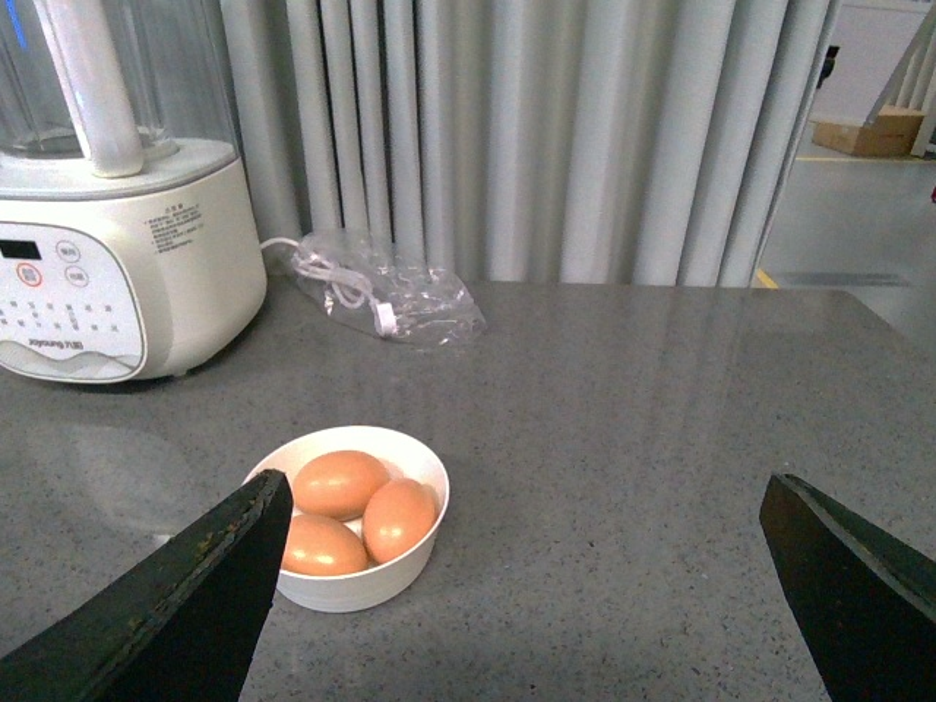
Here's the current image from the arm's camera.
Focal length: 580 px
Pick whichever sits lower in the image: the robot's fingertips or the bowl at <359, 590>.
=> the bowl at <359, 590>
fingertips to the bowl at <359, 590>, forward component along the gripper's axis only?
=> 4.8 inches
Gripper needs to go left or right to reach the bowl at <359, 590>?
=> left
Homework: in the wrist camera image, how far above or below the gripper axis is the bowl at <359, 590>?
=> down 7.1 inches
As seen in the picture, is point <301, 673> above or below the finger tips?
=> below
